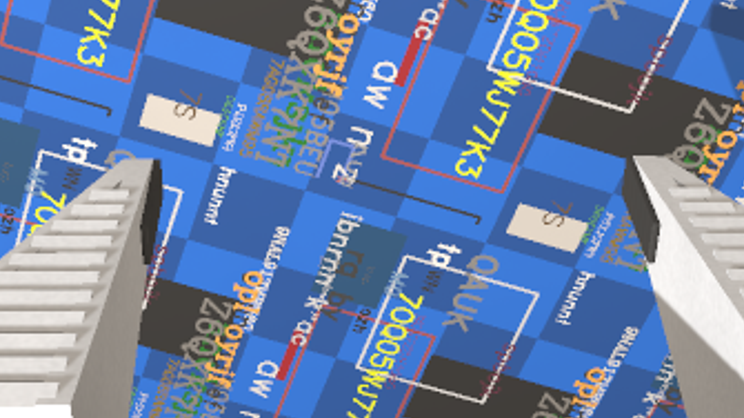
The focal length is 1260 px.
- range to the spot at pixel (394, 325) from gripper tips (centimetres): 38
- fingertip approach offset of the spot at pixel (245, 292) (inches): 11
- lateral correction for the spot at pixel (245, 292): left
